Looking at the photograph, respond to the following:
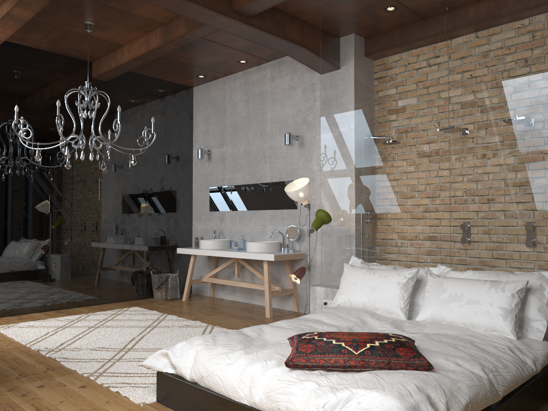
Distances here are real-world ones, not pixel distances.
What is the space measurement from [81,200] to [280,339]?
14.5ft

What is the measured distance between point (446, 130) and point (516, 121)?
0.56m

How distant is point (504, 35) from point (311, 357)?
3.02m

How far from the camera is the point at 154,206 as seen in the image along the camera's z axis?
7229 mm

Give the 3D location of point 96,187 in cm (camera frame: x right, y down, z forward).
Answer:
(-246, -25, 658)

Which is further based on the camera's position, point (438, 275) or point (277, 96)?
point (277, 96)

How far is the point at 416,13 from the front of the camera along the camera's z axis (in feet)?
14.2

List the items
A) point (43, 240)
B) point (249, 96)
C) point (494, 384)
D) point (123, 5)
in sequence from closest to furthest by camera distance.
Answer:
point (494, 384) < point (123, 5) < point (43, 240) < point (249, 96)

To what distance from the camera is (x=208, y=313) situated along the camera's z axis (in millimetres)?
5972

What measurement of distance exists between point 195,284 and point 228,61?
348 cm

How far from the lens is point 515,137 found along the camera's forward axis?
371cm

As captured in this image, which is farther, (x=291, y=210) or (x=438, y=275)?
(x=291, y=210)

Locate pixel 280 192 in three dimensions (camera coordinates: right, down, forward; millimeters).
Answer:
(89, -175, 6333)

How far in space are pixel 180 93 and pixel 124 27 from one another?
224cm

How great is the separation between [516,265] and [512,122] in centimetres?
111

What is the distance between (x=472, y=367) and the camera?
8.17 ft

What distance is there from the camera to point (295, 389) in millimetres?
2271

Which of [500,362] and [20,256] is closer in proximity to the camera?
[500,362]

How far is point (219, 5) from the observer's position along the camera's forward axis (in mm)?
4378

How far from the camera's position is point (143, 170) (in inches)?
280

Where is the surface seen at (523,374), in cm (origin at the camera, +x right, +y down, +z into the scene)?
(139, 95, 265)

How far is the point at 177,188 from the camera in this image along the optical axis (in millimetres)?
7529

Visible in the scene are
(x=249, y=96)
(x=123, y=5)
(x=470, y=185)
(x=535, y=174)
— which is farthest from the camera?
(x=249, y=96)
